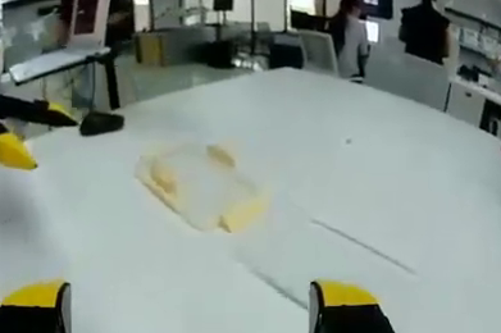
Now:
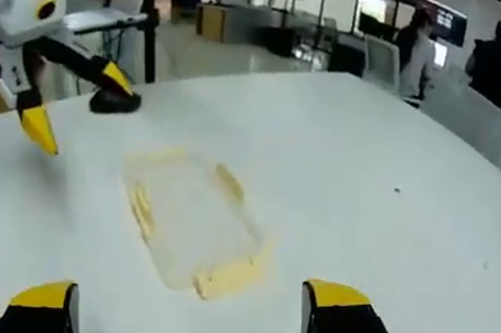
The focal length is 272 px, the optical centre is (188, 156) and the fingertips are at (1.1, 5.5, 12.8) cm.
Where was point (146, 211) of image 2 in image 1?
[168, 184]
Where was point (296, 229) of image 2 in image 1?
[282, 179]
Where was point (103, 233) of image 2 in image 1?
[133, 212]
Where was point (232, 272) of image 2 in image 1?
[247, 209]
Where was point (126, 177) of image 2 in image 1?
[136, 173]
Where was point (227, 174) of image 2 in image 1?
[217, 151]
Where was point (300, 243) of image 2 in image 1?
[289, 186]
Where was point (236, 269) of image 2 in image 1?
[248, 208]
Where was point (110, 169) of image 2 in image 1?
[118, 171]
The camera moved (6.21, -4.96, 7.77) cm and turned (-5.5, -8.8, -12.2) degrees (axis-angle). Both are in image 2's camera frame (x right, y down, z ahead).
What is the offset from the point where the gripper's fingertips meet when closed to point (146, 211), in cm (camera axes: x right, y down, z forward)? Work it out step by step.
In image 1: (168, 184)
Lens distortion: small
Corrected for the turn = (168, 184) rotated by (5.5, 8.8, 12.2) degrees = (207, 158)
Shift in x = 207 - 146 = 61 px
Pixels from centre = 207 - 188 = 19 px
Depth = (focal length * move right - pixels from centre * move ahead) / shift = (272 * 6.21 - 19 * 7.77) / 61 = (1689.12 - 147.63) / 61 = 1541.49 / 61 = 25.3 cm
Right of the camera: about -4.0 cm
Down from the camera: about 5.3 cm
Offset = (right, down, depth) - fingertips = (-4.0, 5.3, 25.3) - (1.1, 5.5, 12.8) = (-5.1, -0.2, 12.5) cm
Would the fingertips close on that exact spot? no
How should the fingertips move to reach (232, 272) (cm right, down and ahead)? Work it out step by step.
In image 1: (247, 209)
Lens distortion: too large to triangulate
Depth by eye: about 22.0 cm
Right of the camera: about 3.8 cm
Down from the camera: about 10.1 cm
Offset = (right, down, depth) - fingertips = (3.8, 10.1, 22.0) - (1.1, 5.5, 12.8) = (2.7, 4.6, 9.2) cm
Would the fingertips close on that exact spot? no
